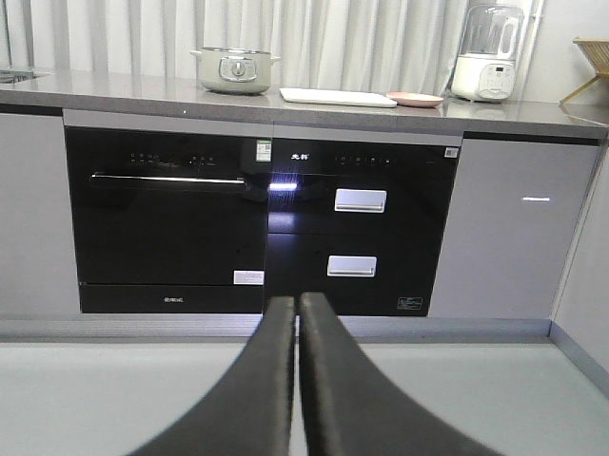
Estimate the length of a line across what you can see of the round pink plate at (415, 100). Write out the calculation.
Actual span ~ 17.3 cm
Opposite edges: (389, 97), (441, 103)
Span in the image = sqrt((441 - 389)**2 + (103 - 97)**2) = 52 px
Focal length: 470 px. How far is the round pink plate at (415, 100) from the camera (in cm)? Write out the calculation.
Depth = focal length * actual span / span in the image = 470 * 17.3 / 52 = 156.4 cm
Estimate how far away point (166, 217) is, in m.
1.44
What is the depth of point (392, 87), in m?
1.98
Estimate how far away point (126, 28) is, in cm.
183.5
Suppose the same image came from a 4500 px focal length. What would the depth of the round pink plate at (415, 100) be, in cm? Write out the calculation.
Depth = focal length * actual span / span in the image = 4500 * 17.3 / 52 = 1497.1 cm
